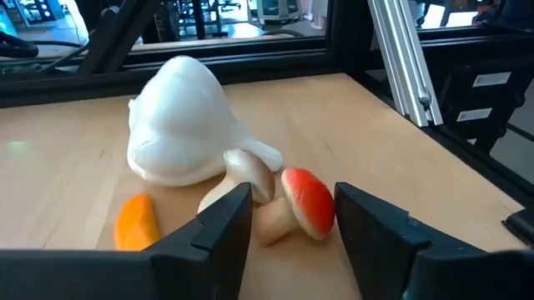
(1) Say how the jaws should travel, in their own frame, to arrive at the white garlic-like bulb at column 184, row 125.
[A] left by 5 centimeters, down by 3 centimeters, forward by 1 centimeter
[B] right by 5 centimeters, down by 3 centimeters, forward by 1 centimeter
[C] right by 5 centimeters, up by 3 centimeters, forward by 1 centimeter
[D] left by 5 centimeters, up by 3 centimeters, forward by 1 centimeter
Solution: [D] left by 5 centimeters, up by 3 centimeters, forward by 1 centimeter
(2) Current distance from fingertips to the small red-capped toy mushroom at column 294, row 207? No need to be exact.
Solution: 1 centimeter.
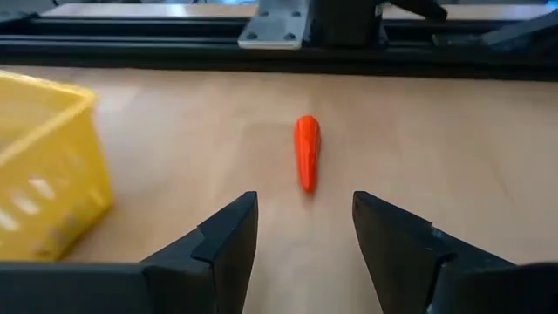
(3) Say how the jaws should travel, in their own frame, to arrive at the yellow basket at column 44, row 166.
[A] left by 10 centimeters, up by 2 centimeters, forward by 0 centimeters
[B] right by 10 centimeters, up by 2 centimeters, forward by 0 centimeters
Solution: [A] left by 10 centimeters, up by 2 centimeters, forward by 0 centimeters
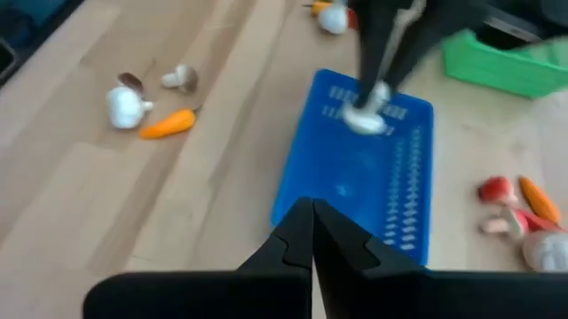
(4) Say how the jaws should travel, in their own frame, to arrive at the mushroom at column 363, row 120.
[A] right by 4 centimeters, up by 1 centimeter, forward by 9 centimeters
[B] left by 4 centimeters, up by 1 centimeter, forward by 9 centimeters
Solution: [A] right by 4 centimeters, up by 1 centimeter, forward by 9 centimeters
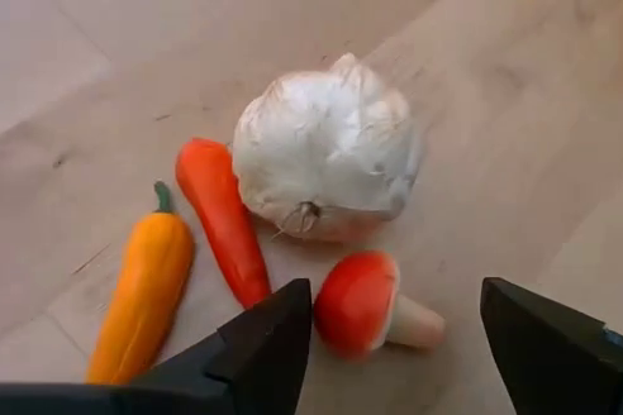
(5) Say how the jaws should travel, in their own frame, to arrive at the red carrot at column 222, row 220.
[A] right by 4 centimeters, up by 2 centimeters, forward by 0 centimeters
[B] right by 4 centimeters, down by 2 centimeters, forward by 0 centimeters
[C] left by 4 centimeters, down by 2 centimeters, forward by 0 centimeters
[D] left by 4 centimeters, up by 2 centimeters, forward by 0 centimeters
Solution: [D] left by 4 centimeters, up by 2 centimeters, forward by 0 centimeters
